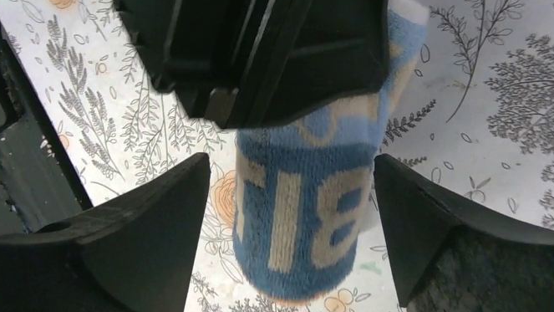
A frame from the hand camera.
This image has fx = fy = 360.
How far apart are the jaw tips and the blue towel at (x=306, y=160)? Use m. approximately 0.022 meters
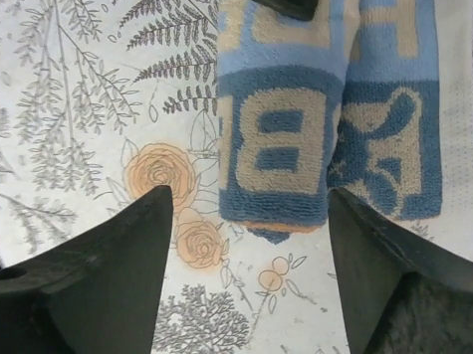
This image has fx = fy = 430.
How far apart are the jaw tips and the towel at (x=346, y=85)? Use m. approximately 0.078 meters
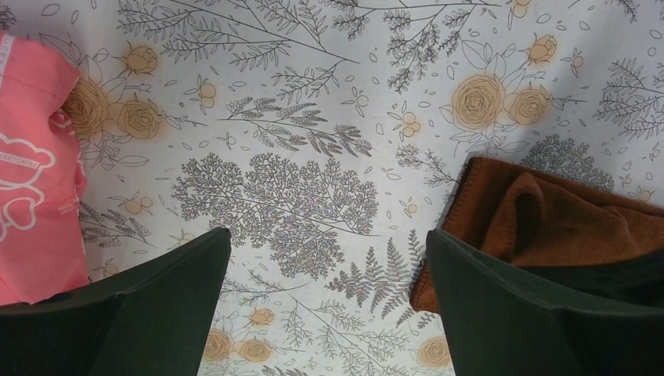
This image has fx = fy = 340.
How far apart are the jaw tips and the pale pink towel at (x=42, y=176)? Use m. approximately 0.173 meters
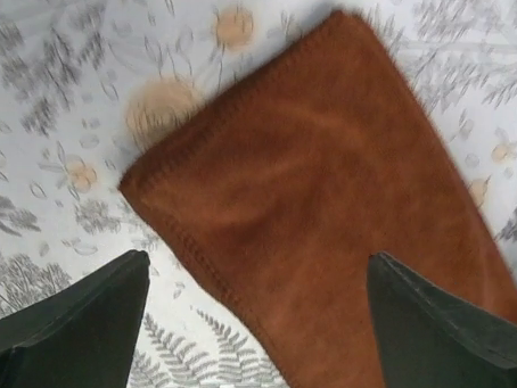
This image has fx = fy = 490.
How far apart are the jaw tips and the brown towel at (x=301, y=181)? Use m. approximately 0.113 meters
